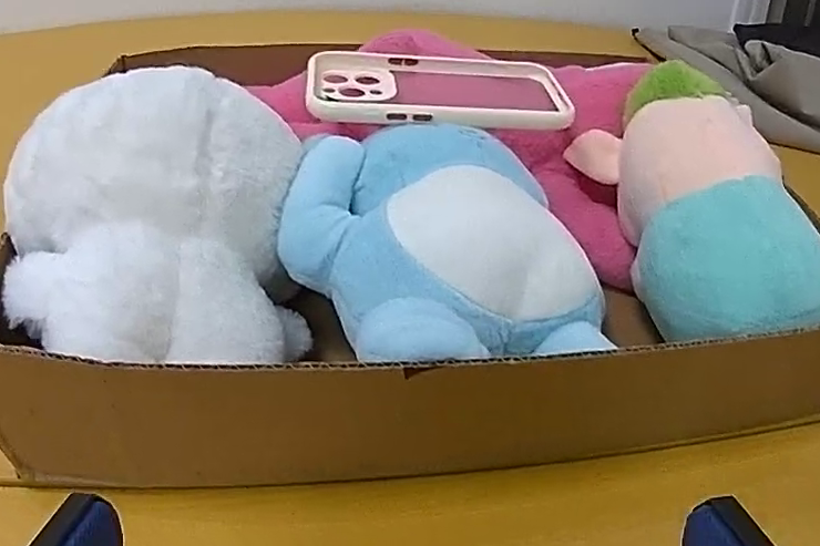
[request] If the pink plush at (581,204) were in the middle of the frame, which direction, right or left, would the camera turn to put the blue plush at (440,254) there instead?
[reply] left
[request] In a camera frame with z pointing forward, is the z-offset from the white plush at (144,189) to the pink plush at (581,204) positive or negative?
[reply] positive
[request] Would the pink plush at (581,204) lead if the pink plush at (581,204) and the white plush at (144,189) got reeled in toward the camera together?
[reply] no
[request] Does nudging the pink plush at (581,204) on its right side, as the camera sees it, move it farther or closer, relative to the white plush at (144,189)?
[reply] closer
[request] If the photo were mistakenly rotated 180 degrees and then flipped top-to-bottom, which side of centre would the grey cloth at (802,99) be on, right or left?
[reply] left
